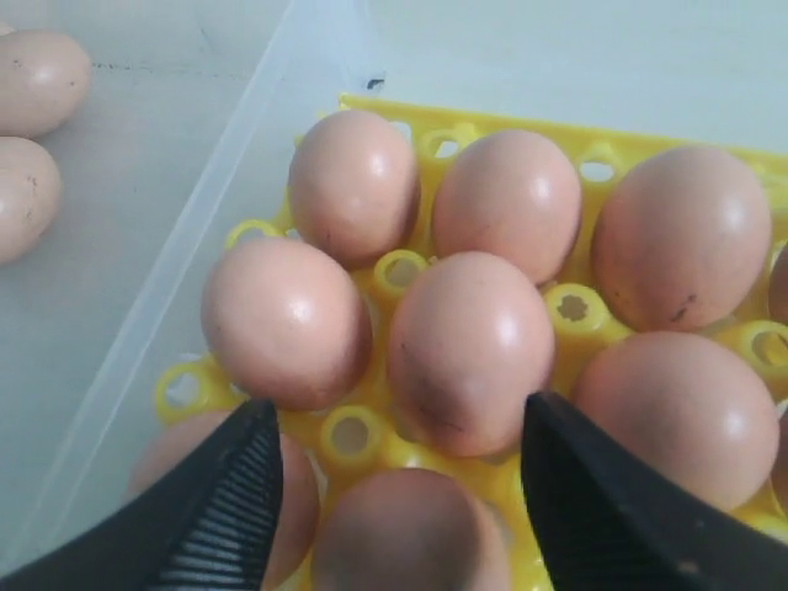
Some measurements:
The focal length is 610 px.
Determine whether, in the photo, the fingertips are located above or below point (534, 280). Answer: below
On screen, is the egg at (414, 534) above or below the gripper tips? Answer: below
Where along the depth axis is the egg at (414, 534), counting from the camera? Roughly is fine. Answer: 114 millimeters
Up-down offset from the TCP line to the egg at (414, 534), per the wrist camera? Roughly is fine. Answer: down 13 millimeters
